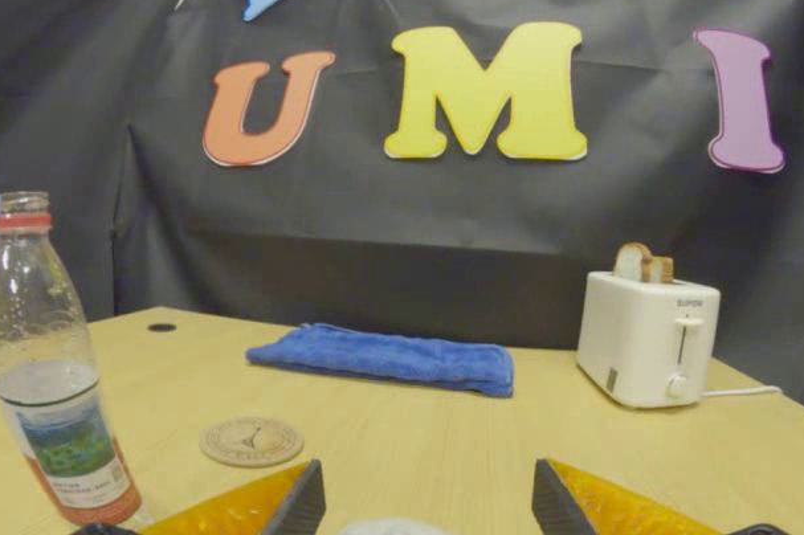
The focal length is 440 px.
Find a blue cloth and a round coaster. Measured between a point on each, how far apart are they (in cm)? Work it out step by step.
Blue cloth: at (334, 351), depth ~ 59.0 cm
Round coaster: at (252, 440), depth ~ 35.2 cm
Gap in the image plane ~ 7.5 cm
Depth gap = 59.0 - 35.2 = 23.8 cm
Straight-line distance = sqrt(gap in the image plane**2 + depth gap**2) = sqrt(7.5**2 + 23.8**2) = 25.0 cm
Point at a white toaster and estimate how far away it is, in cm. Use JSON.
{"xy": [647, 325], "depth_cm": 47.0}
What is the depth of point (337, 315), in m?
0.90
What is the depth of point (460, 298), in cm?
80.6
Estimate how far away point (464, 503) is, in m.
0.28
